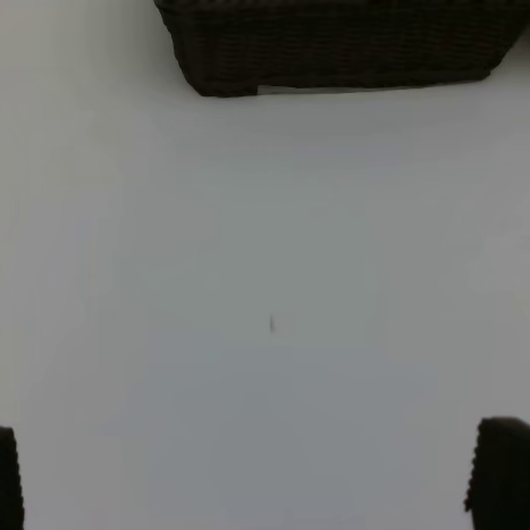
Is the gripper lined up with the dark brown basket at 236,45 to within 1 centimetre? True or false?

False.

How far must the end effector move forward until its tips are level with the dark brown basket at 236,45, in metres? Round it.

~0.39 metres.

